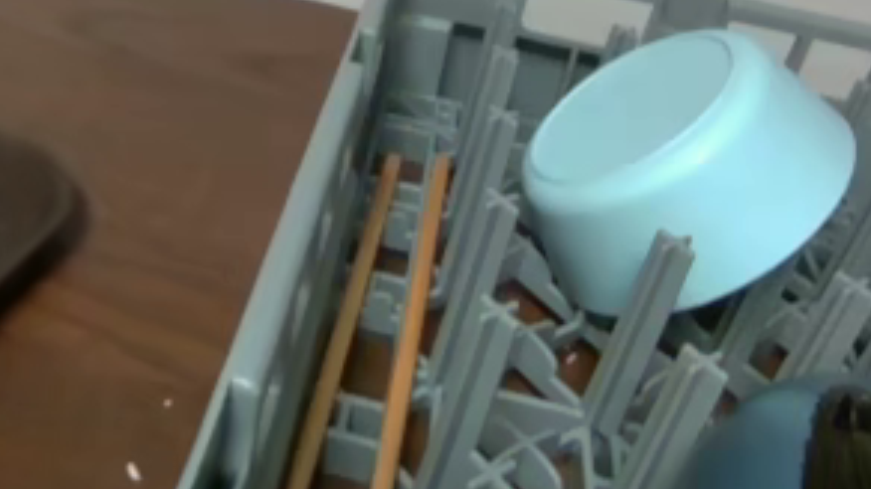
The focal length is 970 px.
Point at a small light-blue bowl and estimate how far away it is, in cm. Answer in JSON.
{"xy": [690, 147], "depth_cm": 30.7}
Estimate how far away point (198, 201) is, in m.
0.422
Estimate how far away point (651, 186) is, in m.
0.310
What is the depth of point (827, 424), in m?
0.088
